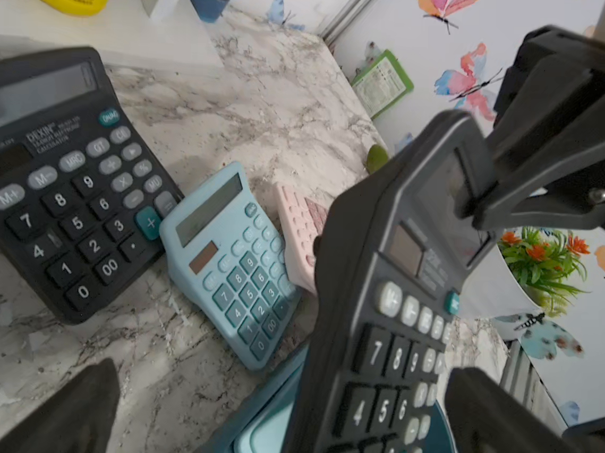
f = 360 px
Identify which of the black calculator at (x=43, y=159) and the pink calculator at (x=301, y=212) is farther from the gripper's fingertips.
The pink calculator.

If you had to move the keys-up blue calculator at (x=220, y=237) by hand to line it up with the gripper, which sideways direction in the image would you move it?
Right.

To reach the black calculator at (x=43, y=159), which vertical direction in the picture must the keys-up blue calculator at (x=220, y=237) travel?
Up.

